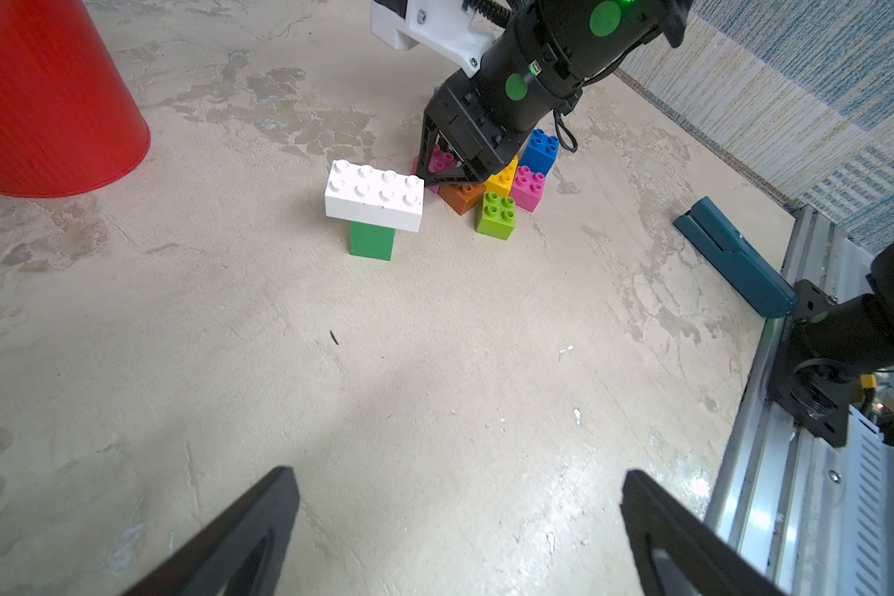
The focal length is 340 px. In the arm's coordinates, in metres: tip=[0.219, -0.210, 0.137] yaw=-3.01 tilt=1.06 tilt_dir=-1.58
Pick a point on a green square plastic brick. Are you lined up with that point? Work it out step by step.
Green square plastic brick: pixel (497, 219)
Where the gripper would land if lowered straight down: (412, 509)
Error right in the image ≈ 0.055 m
Error up in the image ≈ 0.209 m
Image right, in the arm's axes = (cos(yaw), sin(yaw)) = (cos(-3.01), sin(-3.01)) = (-0.991, -0.131)
Image up, in the arm's axes = (-sin(yaw), cos(yaw)) = (0.131, -0.991)
Move = error right · image right + error up · image up = 0.055 · (-0.991, -0.131) + 0.209 · (0.131, -0.991) = (-0.027, -0.214) m
New position = tip + move = (0.219, -0.210) + (-0.027, -0.214) = (0.192, -0.424) m
Length of the move = √((-0.027)² + (-0.214)²) = 0.216 m
Lined up (within 0.02 m)? 0.216 ≥ 0.02, so no
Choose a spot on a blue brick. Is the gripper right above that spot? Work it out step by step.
Blue brick: pixel (537, 158)
Where the gripper would land if lowered straight down: (412, 509)
Error right in the image ≈ 0.100 m
Error up in the image ≈ 0.289 m
Image right, in the arm's axes = (cos(yaw), sin(yaw)) = (cos(-3.01), sin(-3.01)) = (-0.991, -0.131)
Image up, in the arm's axes = (-sin(yaw), cos(yaw)) = (0.131, -0.991)
Move = error right · image right + error up · image up = 0.100 · (-0.991, -0.131) + 0.289 · (0.131, -0.991) = (-0.061, -0.299) m
New position = tip + move = (0.219, -0.210) + (-0.061, -0.299) = (0.158, -0.509) m
Length of the move = √((-0.061)² + (-0.299)²) = 0.305 m
Lined up (within 0.02 m)? 0.305 ≥ 0.02, so no
